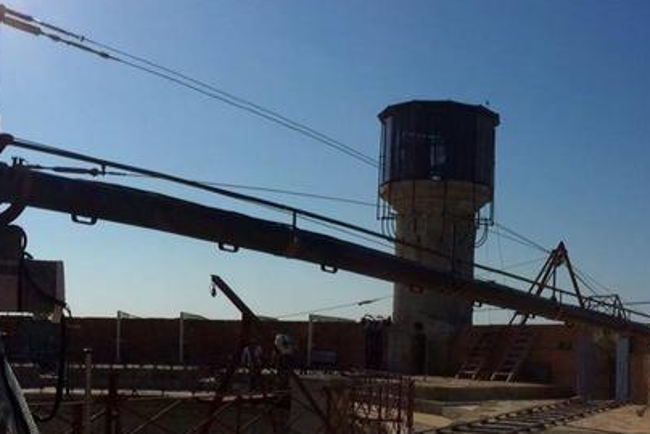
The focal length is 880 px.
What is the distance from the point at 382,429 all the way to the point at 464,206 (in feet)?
50.4

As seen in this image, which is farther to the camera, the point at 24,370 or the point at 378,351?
the point at 378,351

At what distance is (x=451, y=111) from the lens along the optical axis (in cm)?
3337

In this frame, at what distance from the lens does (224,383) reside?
14243 millimetres

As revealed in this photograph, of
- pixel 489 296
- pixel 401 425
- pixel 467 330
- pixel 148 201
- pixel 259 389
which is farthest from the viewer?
pixel 467 330

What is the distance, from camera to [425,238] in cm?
3205

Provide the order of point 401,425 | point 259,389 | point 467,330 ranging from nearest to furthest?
point 401,425 < point 259,389 < point 467,330

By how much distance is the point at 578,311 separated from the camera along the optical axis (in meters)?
19.2

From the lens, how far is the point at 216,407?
46.6 ft

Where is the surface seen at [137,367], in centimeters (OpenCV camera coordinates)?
(-571, 458, 2665)

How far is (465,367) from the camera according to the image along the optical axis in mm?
29896

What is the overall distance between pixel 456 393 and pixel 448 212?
10.1 meters

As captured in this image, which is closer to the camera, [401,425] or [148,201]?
[148,201]

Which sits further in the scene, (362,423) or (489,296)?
(362,423)

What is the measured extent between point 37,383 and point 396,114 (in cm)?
1689

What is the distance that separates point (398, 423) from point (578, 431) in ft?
13.4

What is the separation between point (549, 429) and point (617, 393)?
10.0m

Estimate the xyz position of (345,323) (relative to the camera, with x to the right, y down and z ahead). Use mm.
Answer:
(738, 3973, 32818)

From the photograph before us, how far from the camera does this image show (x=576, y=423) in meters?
16.4

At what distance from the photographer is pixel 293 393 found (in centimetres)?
2182

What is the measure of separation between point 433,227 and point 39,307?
26214 millimetres

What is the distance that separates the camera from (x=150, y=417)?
20.9 metres

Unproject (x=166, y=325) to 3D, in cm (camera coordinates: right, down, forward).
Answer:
(-585, 400, 3233)
